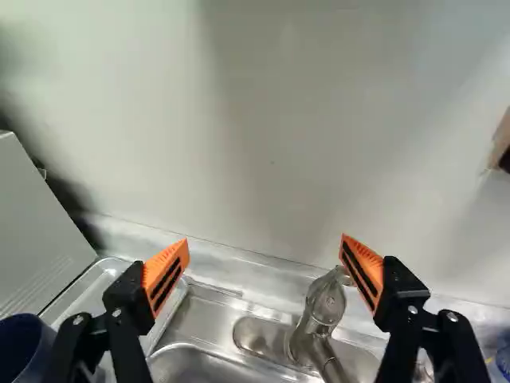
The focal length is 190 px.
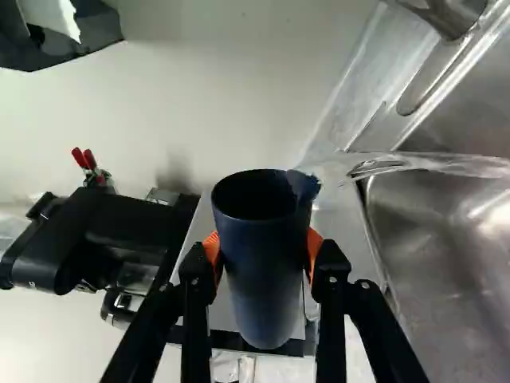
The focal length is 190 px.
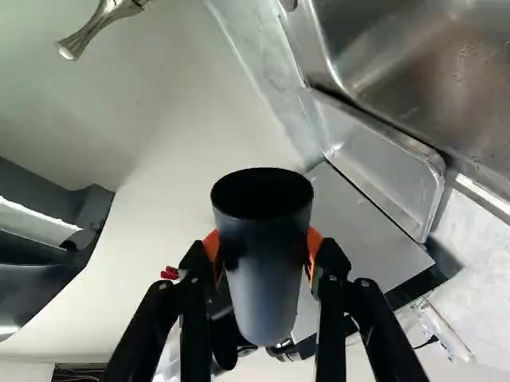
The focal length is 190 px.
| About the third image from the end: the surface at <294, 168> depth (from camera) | 10.3 inches. |
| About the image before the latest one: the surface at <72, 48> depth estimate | 10.3 inches. |
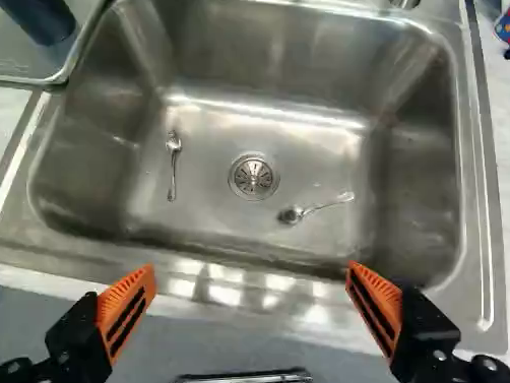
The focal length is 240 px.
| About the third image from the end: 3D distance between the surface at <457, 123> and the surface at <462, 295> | 9.6 inches. |
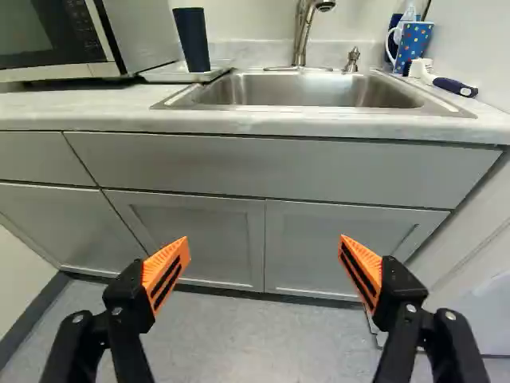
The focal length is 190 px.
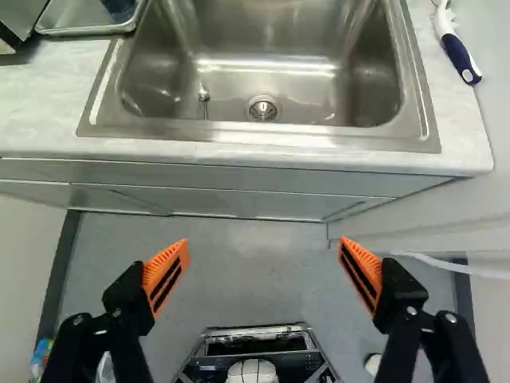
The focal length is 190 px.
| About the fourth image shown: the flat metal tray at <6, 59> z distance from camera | 14.0 inches. |
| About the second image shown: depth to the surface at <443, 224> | 13.8 inches. |
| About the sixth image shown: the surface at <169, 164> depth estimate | 14.3 inches. |
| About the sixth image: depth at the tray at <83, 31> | 14.9 inches. |
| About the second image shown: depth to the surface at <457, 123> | 10.7 inches. |
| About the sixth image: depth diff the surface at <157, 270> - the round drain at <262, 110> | -18.2 inches. |
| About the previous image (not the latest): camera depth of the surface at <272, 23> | 28.0 inches. |
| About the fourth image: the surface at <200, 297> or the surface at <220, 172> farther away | The surface at <220, 172>. |
